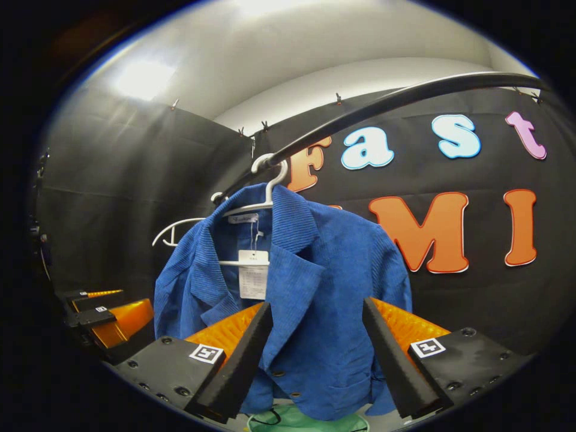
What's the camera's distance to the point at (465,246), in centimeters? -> 40.9 cm
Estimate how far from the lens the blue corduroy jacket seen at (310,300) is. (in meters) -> 0.220 m
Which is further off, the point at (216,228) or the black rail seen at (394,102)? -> the point at (216,228)
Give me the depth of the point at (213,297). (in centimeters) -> 24.8 cm
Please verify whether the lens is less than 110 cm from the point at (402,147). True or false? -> true
